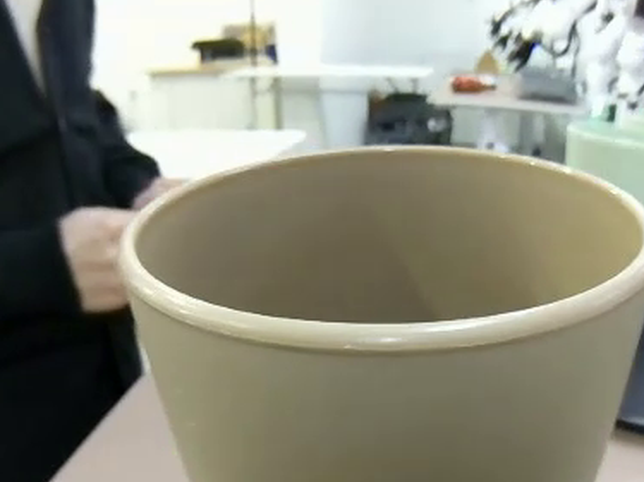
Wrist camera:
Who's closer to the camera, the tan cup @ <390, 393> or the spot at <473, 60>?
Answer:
tan cup @ <390, 393>
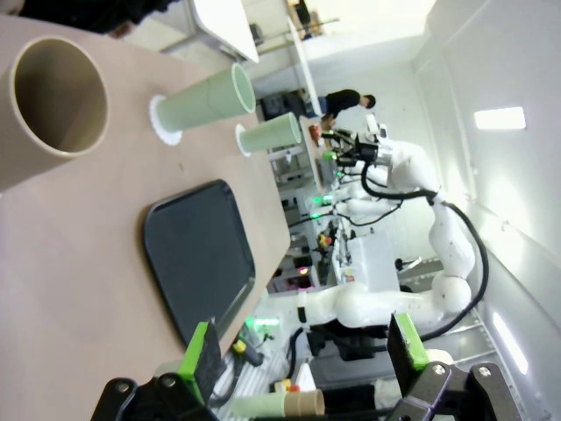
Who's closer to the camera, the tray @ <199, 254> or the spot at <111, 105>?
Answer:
spot at <111, 105>
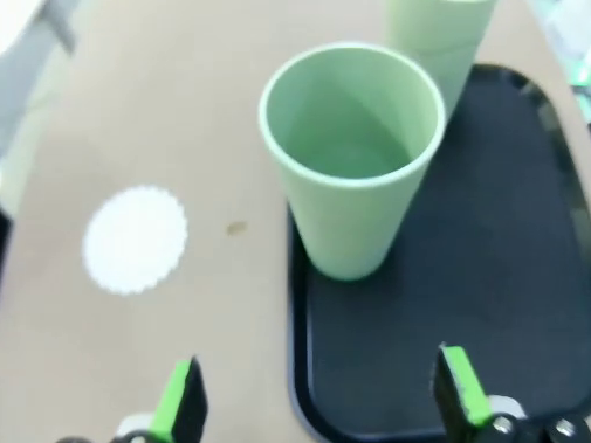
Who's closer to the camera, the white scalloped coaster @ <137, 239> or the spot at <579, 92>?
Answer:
white scalloped coaster @ <137, 239>
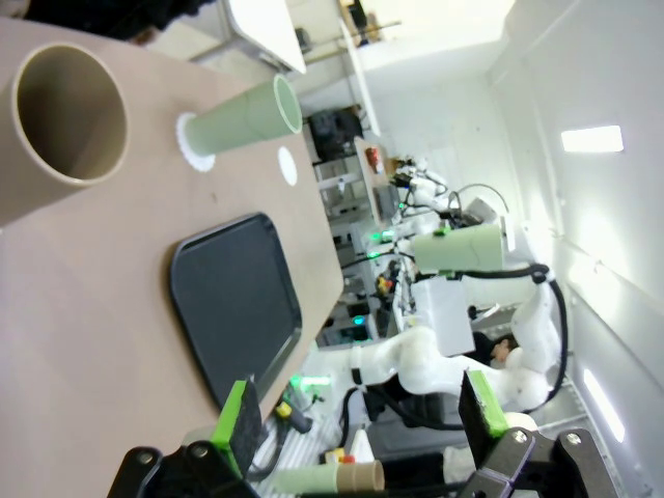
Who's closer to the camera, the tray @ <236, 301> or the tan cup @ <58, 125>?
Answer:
tan cup
